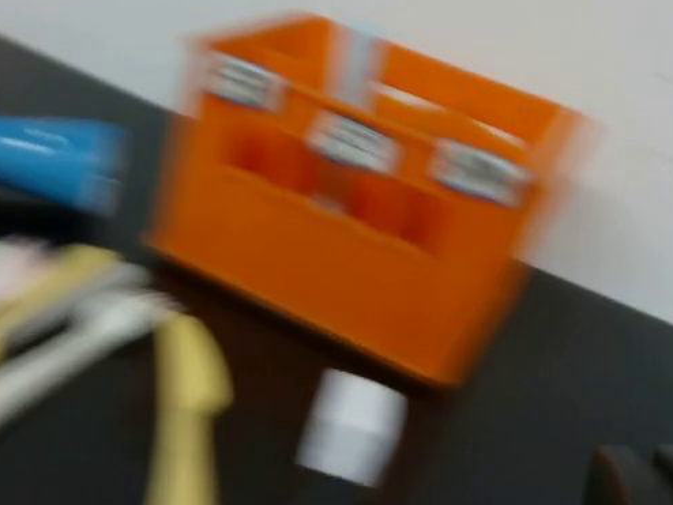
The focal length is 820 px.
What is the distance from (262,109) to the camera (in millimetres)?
423

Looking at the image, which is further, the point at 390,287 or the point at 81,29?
the point at 81,29

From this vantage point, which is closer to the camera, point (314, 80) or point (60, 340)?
point (60, 340)

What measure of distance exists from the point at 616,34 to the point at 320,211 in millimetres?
245

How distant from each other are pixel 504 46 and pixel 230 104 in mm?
228

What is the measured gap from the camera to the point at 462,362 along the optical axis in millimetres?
480

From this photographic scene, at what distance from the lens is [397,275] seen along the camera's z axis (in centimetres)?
42.9

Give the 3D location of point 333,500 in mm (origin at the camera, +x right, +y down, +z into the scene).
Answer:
(-1, 110, 364)

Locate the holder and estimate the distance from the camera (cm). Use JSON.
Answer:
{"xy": [361, 202], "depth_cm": 43.8}

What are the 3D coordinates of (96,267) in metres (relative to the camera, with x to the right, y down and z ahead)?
(-0.133, 0.008, 0.454)

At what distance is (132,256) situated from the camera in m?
0.481

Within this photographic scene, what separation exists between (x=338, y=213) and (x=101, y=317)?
0.439ft

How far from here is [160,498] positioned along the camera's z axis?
338mm

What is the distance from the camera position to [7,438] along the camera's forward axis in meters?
0.342

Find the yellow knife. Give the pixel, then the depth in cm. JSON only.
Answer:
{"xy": [185, 459], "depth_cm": 36.0}

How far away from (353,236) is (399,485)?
127 millimetres

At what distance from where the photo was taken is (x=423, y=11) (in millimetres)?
582

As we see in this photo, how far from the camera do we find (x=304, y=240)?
0.442 metres

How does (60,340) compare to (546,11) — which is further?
(546,11)
